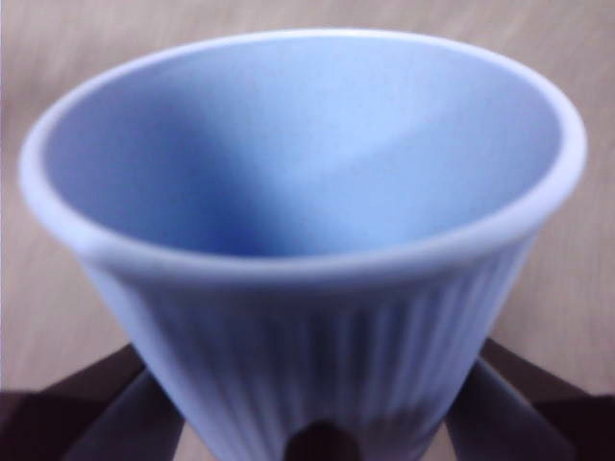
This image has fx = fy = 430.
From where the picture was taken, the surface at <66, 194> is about 6.5 cm away.
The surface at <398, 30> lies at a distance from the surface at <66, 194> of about 34.2 cm.
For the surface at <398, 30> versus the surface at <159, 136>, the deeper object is the surface at <398, 30>.
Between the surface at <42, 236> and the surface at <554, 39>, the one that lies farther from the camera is the surface at <554, 39>.
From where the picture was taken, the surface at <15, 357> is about 19.3 cm away.
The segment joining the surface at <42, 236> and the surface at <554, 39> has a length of 39.5 cm.
